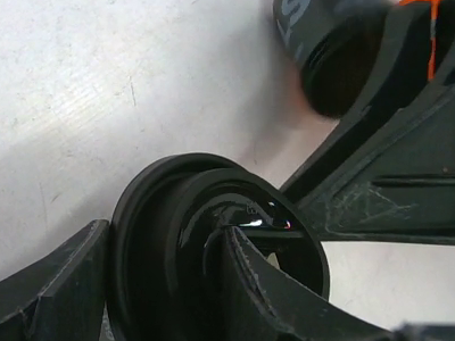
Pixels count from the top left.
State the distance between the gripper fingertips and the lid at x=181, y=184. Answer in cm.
2
